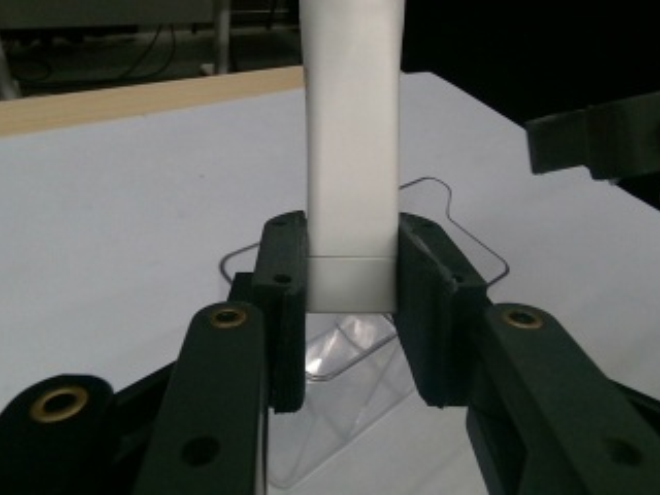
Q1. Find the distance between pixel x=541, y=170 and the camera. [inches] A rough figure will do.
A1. Around 7 inches.

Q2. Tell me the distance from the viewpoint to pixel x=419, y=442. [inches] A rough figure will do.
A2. Approximately 9 inches.

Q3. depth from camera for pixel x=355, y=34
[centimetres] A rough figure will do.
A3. Somewhere near 9 centimetres.

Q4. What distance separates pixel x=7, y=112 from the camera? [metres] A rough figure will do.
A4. About 0.39 metres.

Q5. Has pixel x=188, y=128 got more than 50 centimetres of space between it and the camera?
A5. nope

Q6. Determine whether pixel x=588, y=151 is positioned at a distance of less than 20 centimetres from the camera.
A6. yep

